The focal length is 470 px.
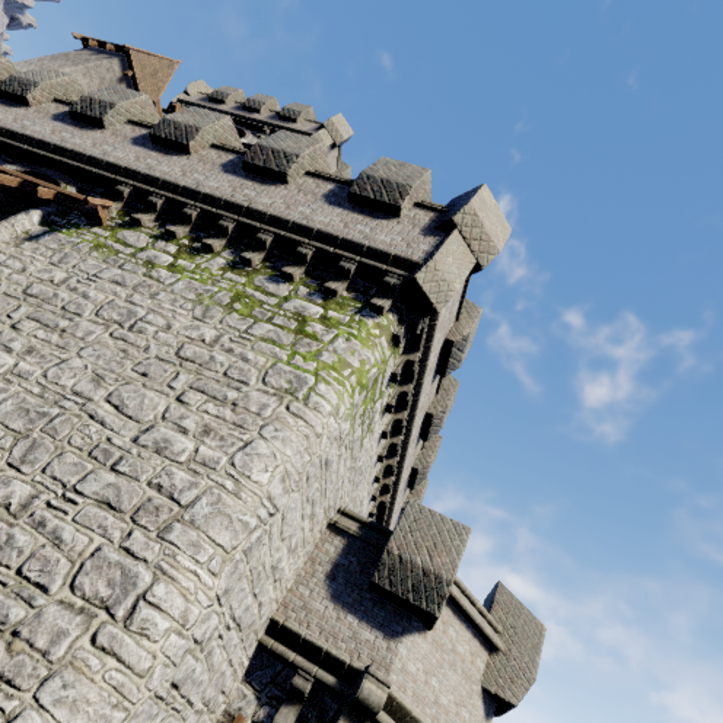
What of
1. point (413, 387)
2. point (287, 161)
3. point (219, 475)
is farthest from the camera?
point (287, 161)

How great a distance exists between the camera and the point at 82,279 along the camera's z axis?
29.9 feet

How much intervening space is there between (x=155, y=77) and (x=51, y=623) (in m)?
35.6

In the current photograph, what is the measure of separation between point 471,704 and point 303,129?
27519 millimetres

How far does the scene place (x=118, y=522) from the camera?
5.64 metres

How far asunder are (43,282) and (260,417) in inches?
217

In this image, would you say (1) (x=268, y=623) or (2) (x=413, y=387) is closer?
(1) (x=268, y=623)

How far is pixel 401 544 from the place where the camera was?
875 cm

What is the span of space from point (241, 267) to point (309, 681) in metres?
7.81

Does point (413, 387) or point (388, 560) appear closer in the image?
point (388, 560)

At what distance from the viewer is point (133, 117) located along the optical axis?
1394 centimetres

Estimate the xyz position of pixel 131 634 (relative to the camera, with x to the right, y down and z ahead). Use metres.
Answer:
(-2.45, 2.91, 4.85)

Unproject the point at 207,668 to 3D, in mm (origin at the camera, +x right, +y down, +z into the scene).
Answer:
(-2115, 4213, 6233)

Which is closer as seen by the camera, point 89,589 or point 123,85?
point 89,589

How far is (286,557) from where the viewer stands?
773 centimetres

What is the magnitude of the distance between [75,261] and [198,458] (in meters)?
5.79

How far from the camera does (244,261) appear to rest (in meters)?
9.78

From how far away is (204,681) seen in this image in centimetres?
632

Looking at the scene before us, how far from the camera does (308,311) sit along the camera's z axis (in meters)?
8.86

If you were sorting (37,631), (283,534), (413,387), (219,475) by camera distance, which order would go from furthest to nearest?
(413,387) → (283,534) → (219,475) → (37,631)

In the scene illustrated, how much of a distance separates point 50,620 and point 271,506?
2.68 meters

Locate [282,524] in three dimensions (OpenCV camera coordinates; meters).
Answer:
(-1.19, 2.44, 6.88)

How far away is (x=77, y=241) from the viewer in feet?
33.0
